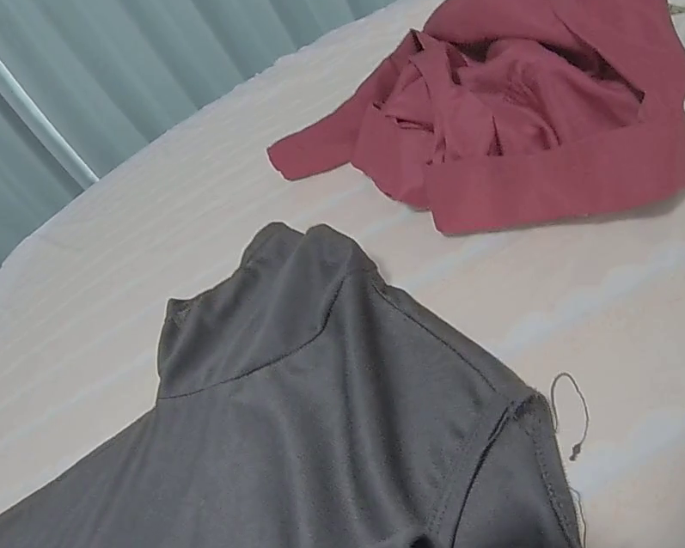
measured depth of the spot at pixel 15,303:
81.7 cm
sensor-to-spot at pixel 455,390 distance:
19.8 cm
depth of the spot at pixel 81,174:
154.2 cm
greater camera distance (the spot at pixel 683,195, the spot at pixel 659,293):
The spot at pixel 683,195
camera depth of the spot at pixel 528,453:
16.1 cm
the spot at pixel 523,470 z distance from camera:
15.6 cm
